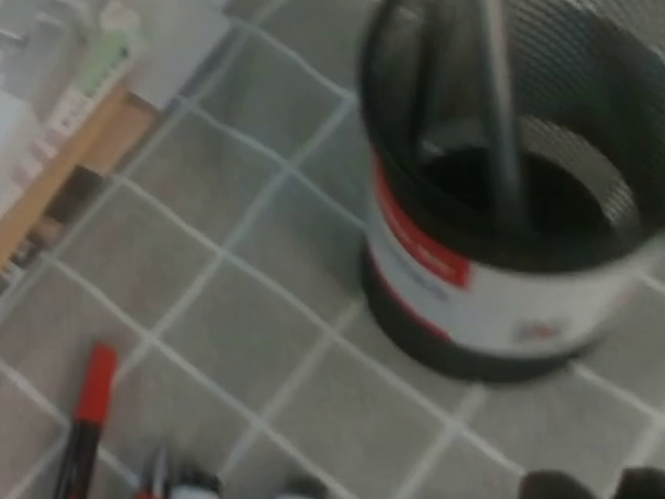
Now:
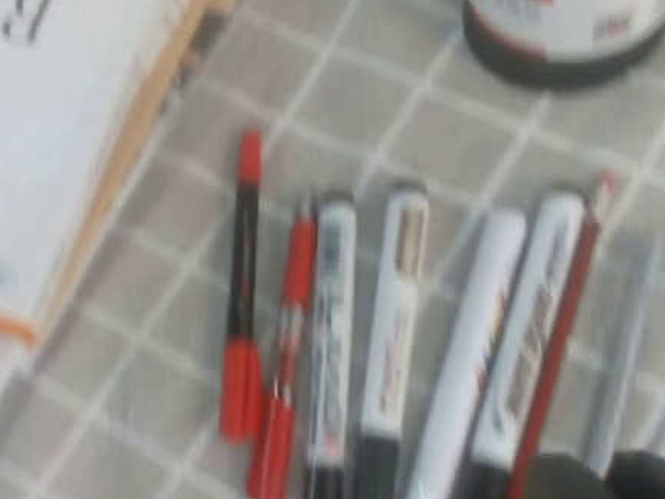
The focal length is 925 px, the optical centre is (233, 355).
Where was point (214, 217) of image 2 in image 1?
[33, 459]
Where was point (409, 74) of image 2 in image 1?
[314, 317]
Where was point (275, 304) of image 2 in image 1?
out of view
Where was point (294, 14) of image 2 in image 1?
[188, 199]
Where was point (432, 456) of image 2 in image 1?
out of view
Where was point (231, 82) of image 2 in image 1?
[91, 272]
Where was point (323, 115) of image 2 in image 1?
[201, 346]
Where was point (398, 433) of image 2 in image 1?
out of view
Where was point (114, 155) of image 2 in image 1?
out of view
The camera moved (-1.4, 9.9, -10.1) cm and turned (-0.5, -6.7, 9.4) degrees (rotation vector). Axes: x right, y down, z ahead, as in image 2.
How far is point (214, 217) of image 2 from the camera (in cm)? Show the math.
In image 1: (33, 459)
Lens distortion: small
Without the rotation = (33, 459) rotated by (0.5, 6.7, -9.4) degrees = (162, 471)
Shift in y = 471 - 217 = 254 px
Pixels from centre = 471 - 355 = 116 px
Depth = (focal length * move down - pixels from centre * move ahead) / shift = (925 * 9.9 - 116 * (-10.1)) / 254 = (9157.5 - (-1171.6)) / 254 = 10329.1 / 254 = 40.7 cm
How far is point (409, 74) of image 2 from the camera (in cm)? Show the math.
In image 1: (314, 317)
Lens distortion: small
Without the rotation = (314, 317) rotated by (0.5, 6.7, -9.4) degrees = (416, 286)
Shift in y = 286 - 74 = 212 px
Pixels from centre = 286 - 355 = -69 px
Depth = (focal length * move down - pixels from centre * move ahead) / shift = (925 * 9.9 - (-69) * (-10.1)) / 212 = (9157.5 - 696.9) / 212 = 8460.6 / 212 = 39.9 cm
